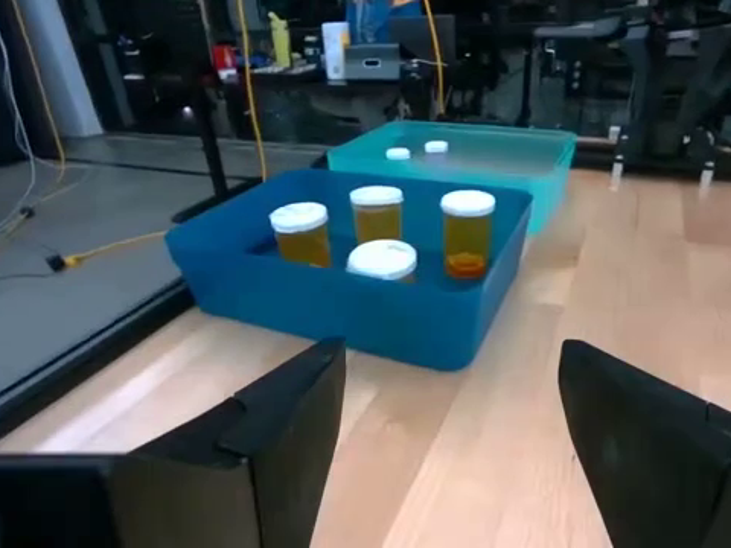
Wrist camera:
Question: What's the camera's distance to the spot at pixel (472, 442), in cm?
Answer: About 27.3 cm.

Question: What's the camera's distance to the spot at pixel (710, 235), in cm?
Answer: About 46.7 cm.

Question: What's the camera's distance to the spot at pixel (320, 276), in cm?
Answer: About 32.5 cm.

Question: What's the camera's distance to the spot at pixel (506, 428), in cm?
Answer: About 27.8 cm.

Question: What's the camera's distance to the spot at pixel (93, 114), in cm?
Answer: About 394.2 cm.

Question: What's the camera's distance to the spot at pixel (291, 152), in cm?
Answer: About 328.8 cm.

